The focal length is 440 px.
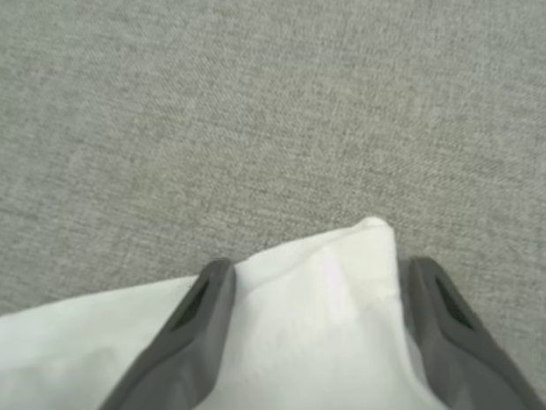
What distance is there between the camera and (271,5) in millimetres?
146

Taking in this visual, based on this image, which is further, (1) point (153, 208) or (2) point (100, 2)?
(2) point (100, 2)

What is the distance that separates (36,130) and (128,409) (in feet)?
0.318

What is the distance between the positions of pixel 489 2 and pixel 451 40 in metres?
0.022

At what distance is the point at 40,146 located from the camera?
13.2 cm

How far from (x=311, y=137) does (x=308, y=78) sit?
0.78 inches

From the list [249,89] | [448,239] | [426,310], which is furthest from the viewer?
[249,89]

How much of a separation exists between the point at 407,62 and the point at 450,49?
0.015 meters

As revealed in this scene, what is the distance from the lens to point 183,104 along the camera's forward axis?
0.134m

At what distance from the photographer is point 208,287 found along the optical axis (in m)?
0.094

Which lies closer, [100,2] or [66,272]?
[66,272]

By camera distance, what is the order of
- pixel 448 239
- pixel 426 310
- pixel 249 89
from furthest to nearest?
1. pixel 249 89
2. pixel 448 239
3. pixel 426 310

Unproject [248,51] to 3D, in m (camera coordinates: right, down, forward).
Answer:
(-0.007, -0.047, 0.139)

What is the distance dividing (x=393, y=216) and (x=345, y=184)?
0.052 ft

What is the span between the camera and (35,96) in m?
0.138

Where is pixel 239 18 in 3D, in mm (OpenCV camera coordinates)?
(-10, -59, 145)

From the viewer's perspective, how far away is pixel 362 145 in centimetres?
12.5

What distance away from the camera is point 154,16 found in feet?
0.483

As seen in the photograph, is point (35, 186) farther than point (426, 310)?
Yes

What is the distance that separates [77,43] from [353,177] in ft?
0.318

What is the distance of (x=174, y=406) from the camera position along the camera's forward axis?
7.2 centimetres

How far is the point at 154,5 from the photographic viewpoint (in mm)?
149

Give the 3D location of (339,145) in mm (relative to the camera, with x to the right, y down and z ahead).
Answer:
(19, -17, 125)
